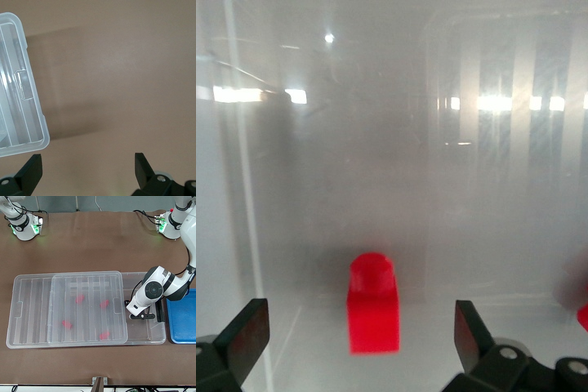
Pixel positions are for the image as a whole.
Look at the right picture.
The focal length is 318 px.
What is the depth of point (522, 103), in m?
0.193
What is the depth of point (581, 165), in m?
0.204
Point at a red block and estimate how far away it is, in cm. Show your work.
Location: (373, 304)
Edge pixels: (371, 252), (374, 354)
Size in the image = sqrt((374 - 371)^2 + (354 - 252)^2) = 102 px
True size ≈ 6.2 cm
Depth = focal length * true size / size in the image = 318 * 6.2 / 102 = 19.3 cm
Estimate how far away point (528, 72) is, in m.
0.189
